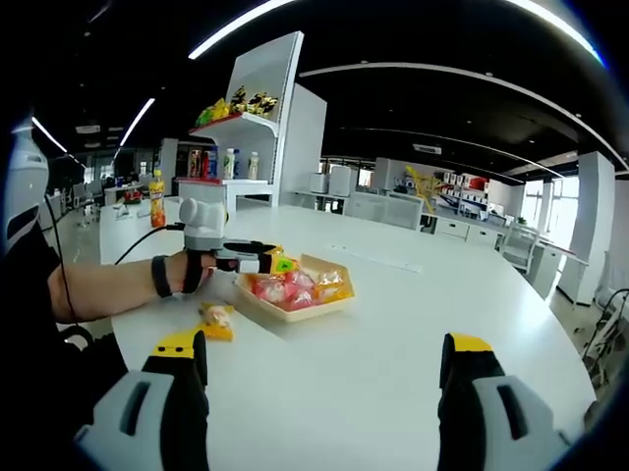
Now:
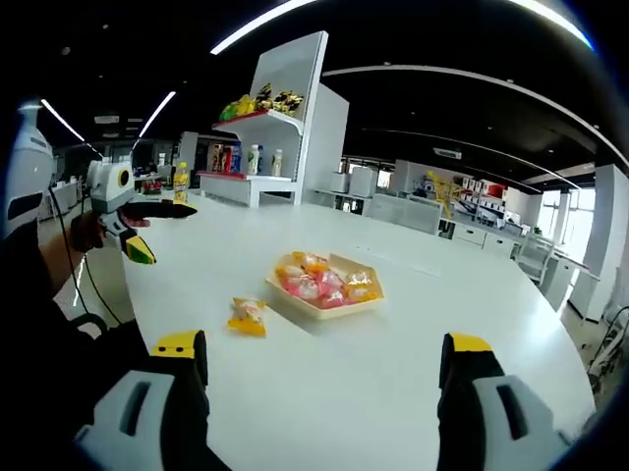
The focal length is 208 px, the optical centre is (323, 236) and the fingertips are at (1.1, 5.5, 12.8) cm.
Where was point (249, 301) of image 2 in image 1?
[216, 305]
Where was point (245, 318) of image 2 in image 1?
[212, 323]
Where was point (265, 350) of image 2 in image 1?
[234, 354]
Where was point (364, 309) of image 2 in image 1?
[333, 309]
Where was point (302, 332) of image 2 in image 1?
[270, 335]
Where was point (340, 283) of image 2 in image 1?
[311, 283]
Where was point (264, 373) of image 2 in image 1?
[231, 377]
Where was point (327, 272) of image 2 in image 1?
[297, 273]
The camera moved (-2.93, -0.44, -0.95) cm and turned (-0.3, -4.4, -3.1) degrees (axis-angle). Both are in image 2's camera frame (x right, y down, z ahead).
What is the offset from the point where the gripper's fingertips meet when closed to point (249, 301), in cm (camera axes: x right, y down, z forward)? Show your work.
In image 1: (216, 305)
Lens distortion: too large to triangulate
Estimated depth ≈ 27.6 cm
Right of the camera ≈ -10.7 cm
Down from the camera ≈ 9.4 cm
From the fingertips = (right, down, depth) - fingertips = (-10.7, 9.4, 27.6) - (1.1, 5.5, 12.8) = (-11.8, 3.9, 14.8) cm
Is that point where the fingertips would close? no
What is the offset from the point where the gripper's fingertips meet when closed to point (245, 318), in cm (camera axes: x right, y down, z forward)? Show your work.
In image 1: (212, 323)
Lens distortion: too large to triangulate
Estimated depth ≈ 24.0 cm
Right of the camera ≈ -10.1 cm
Down from the camera ≈ 10.7 cm
From the fingertips = (right, down, depth) - fingertips = (-10.1, 10.7, 24.0) - (1.1, 5.5, 12.8) = (-11.2, 5.2, 11.2) cm
Is that point where the fingertips would close? no
